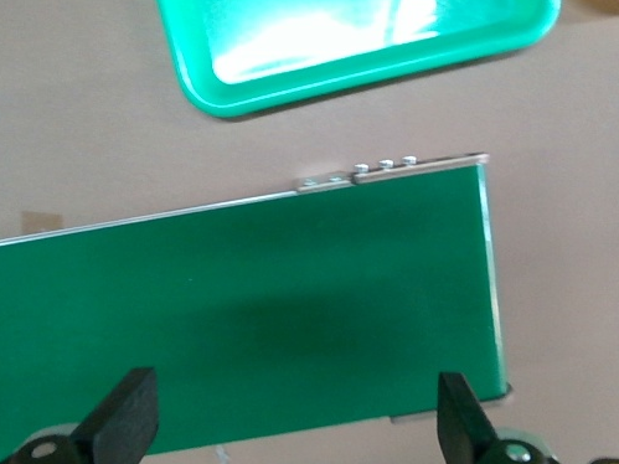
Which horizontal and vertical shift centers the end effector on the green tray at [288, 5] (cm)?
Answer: 1.9 centimeters to the left, then 17.9 centimeters up
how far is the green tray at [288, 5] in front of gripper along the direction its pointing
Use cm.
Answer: 18.4 centimeters
